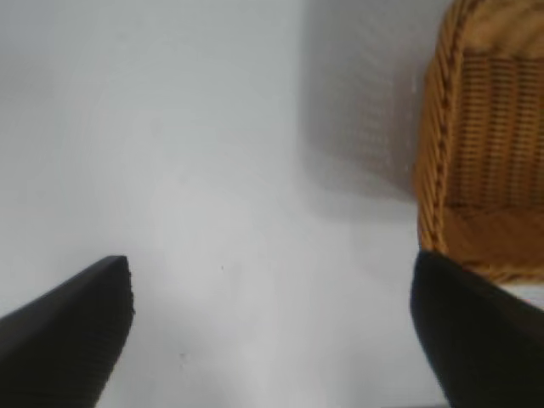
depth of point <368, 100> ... 34.9 cm
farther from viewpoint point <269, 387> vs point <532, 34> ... point <269, 387>
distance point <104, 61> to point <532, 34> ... 31.4 cm
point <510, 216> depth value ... 35.1 cm
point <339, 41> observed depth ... 33.9 cm
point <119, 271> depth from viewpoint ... 11.3 cm
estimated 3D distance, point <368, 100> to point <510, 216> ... 14.6 cm
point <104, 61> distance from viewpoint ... 32.3 cm
